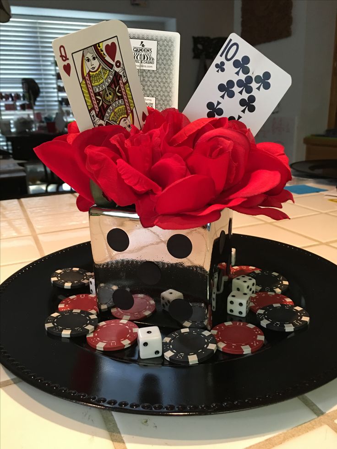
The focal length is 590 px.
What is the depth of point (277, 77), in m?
0.476
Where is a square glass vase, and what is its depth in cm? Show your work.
Location: (160, 256)
Opposite edges: (91, 241), (222, 272)
Span in pixels = √((222 - 91)² + (272 - 241)²) = 135 px
Physical span ≈ 10.5 cm
Distance from the camera = focal length · physical span / span in pixels = 590 · 10.5 / 135 = 45.9 cm
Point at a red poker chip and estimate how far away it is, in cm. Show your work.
Location: (113, 335)
Opposite edges: (86, 340), (137, 330)
Span in pixels = √((137 - 86)² + (340 - 330)²) = 52 px
Physical span ≈ 3.9 cm
Distance from the camera = focal length · physical span / span in pixels = 590 · 3.9 / 52 = 44.2 cm
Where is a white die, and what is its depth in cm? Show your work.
Location: (149, 342)
Opposite edges: (148, 327), (150, 357)
Span in pixels = √((150 - 148)² + (357 - 327)²) = 30 px
Physical span ≈ 2.2 cm
Distance from the camera = focal length · physical span / span in pixels = 590 · 2.2 / 30 = 43.3 cm
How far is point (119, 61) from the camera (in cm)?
45.0
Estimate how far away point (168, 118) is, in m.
0.463
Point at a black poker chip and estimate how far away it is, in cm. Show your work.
Location: (189, 346)
Opposite edges: (162, 349), (216, 343)
Span in pixels = √((216 - 162)² + (349 - 343)²) = 54 px
Physical span ≈ 3.9 cm
Distance from the camera = focal length · physical span / span in pixels = 590 · 3.9 / 54 = 42.6 cm
